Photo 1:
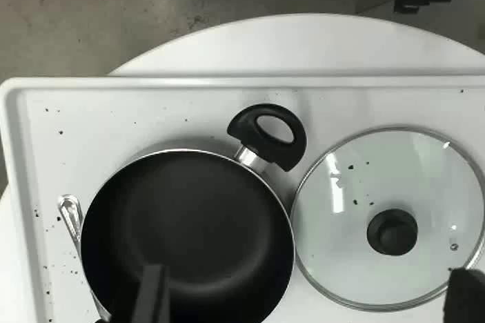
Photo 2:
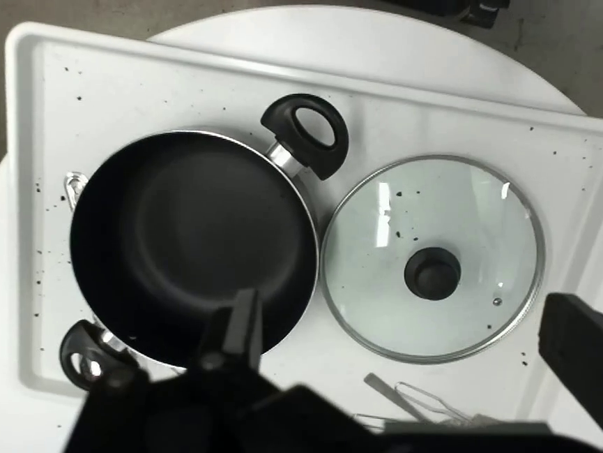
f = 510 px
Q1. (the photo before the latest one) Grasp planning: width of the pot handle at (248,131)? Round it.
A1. 0.06 meters

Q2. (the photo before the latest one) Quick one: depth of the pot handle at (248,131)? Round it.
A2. 0.53 meters

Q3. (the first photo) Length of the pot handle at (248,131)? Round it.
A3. 0.08 meters

